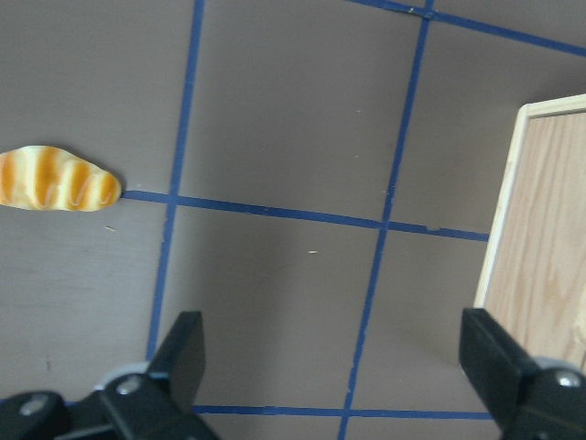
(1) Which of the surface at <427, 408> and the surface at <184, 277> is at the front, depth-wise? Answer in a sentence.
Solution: The surface at <427, 408> and the surface at <184, 277> differ in depth, and the closer of them is the surface at <184, 277>.
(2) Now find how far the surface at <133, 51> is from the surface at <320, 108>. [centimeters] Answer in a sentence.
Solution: As the crow flies, the surface at <320, 108> to the surface at <133, 51> is 19.4 cm.
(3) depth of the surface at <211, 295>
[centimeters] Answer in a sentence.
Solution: Seen from the camera, the surface at <211, 295> lies at a depth of 47.0 cm.
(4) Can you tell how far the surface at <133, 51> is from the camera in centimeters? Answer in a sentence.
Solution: The z-distance from the camera to the surface at <133, 51> is 41.8 cm.
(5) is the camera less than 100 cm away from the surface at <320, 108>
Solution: Yes.
